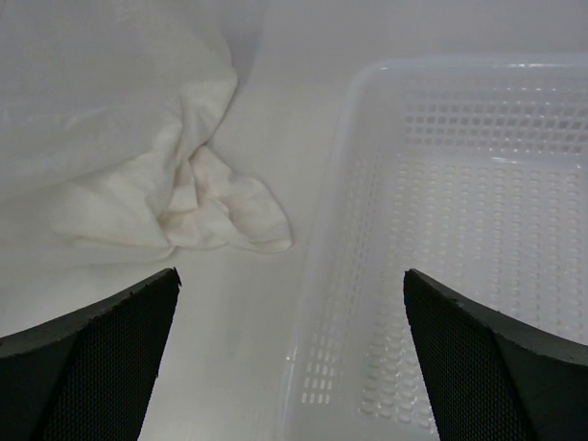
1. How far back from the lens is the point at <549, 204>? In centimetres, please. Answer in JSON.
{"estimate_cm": 35.3}
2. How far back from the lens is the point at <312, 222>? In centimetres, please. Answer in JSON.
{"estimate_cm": 41.1}
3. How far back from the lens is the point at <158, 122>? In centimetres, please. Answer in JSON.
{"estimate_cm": 42.1}
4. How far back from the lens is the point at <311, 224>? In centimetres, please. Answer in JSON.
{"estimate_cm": 41.0}
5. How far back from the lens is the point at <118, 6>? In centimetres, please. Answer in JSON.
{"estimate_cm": 36.8}
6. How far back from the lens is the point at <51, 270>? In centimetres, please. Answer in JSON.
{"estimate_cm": 39.3}
